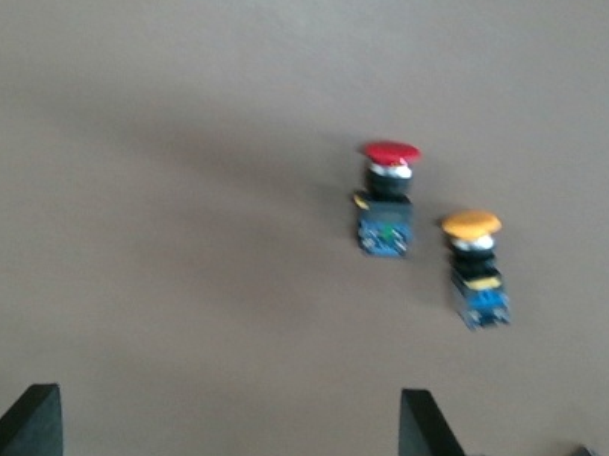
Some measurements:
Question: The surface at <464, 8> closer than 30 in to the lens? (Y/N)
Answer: Y.

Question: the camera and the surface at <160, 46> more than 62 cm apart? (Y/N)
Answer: N.

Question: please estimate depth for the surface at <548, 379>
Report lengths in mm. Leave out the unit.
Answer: 479

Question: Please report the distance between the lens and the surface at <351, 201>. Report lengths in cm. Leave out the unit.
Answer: 43.2

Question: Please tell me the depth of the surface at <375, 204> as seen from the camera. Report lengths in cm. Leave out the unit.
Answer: 40.5

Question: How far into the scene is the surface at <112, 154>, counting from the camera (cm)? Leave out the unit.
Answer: 41.5

